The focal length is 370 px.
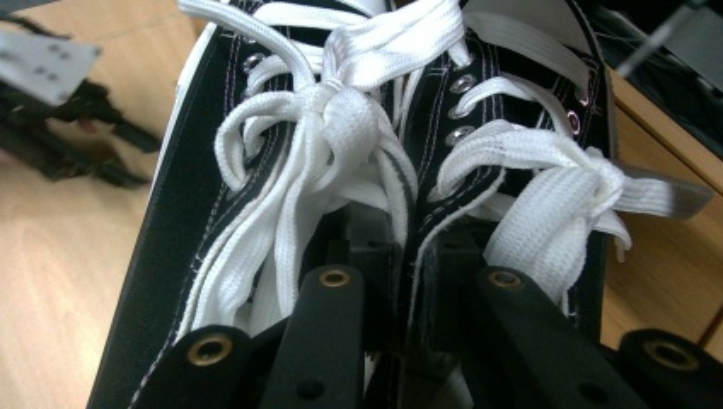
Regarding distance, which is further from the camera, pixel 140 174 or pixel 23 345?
pixel 140 174

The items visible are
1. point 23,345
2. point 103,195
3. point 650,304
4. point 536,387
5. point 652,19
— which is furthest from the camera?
point 652,19

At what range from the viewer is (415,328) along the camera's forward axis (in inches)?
3.46

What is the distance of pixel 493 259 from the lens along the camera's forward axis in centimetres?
8.9

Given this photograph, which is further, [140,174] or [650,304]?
[140,174]

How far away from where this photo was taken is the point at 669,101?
1.438 metres

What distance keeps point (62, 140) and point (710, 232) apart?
0.472 metres

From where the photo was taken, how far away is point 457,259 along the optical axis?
8.0 centimetres

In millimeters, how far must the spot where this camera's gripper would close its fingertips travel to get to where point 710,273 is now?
204

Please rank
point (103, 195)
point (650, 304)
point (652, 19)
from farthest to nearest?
point (652, 19), point (103, 195), point (650, 304)

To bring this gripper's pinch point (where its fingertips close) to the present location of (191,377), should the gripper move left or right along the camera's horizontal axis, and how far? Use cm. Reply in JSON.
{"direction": "left", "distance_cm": 3.3}

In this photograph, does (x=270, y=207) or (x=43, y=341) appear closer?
(x=270, y=207)

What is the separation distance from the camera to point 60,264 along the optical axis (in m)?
0.319

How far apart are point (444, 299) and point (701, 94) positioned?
1936 millimetres

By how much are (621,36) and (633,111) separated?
4.925 ft

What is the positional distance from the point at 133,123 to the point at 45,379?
9.24 inches

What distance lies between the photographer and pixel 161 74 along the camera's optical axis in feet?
1.404

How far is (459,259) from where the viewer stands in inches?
3.16

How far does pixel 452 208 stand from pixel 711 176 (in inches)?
9.28

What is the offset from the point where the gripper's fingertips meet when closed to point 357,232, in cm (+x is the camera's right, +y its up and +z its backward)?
(-1.0, 0.0, 2.4)

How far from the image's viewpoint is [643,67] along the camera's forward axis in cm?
144.7

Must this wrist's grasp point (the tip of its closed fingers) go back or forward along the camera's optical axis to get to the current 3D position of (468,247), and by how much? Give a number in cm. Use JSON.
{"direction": "back", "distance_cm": 3.0}

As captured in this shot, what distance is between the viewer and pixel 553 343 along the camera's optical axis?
0.184 feet

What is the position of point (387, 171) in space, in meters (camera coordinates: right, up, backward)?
(0.007, 0.009, -0.098)

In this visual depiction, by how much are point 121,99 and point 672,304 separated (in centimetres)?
50.3

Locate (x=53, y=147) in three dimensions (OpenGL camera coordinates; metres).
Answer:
(-0.256, 0.047, -0.306)

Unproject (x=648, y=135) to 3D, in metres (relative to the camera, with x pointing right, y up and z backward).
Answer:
(0.191, 0.045, -0.243)
